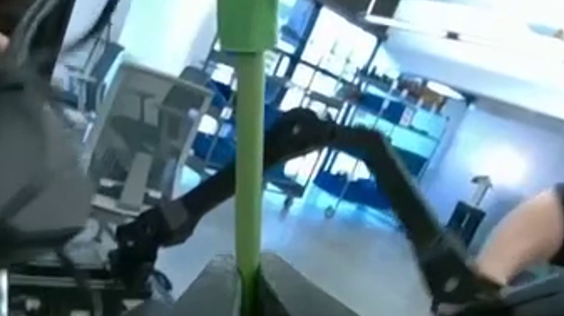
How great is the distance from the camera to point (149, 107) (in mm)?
2363

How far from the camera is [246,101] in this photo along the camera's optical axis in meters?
0.095

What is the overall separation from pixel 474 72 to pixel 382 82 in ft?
2.611

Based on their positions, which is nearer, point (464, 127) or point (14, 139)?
point (14, 139)

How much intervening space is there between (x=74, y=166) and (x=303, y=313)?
157 millimetres

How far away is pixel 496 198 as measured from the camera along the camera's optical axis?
521.7 cm

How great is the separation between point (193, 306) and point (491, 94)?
5408mm

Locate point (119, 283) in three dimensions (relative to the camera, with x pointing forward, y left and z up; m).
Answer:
(0.790, 0.246, -0.191)

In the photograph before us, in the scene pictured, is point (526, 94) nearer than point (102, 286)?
No

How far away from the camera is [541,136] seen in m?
5.148

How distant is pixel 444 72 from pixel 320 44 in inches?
45.09

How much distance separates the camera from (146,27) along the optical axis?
427.0 centimetres

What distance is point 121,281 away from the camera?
0.796 meters

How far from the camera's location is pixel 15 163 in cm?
18.5

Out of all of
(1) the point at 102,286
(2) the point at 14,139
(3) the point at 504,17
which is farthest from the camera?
(3) the point at 504,17

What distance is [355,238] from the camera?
5.272m

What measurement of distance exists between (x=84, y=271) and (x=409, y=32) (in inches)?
194.27

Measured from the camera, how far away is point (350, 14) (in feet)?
17.298

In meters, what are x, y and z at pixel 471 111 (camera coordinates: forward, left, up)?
(5.320, -1.710, 0.423)

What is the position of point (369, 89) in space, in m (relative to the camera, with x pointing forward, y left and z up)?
(5.387, -0.803, 0.648)

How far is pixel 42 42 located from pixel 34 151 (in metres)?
0.445

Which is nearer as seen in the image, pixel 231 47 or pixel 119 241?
pixel 231 47

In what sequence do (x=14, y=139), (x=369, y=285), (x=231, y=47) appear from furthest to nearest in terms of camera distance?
(x=369, y=285), (x=14, y=139), (x=231, y=47)
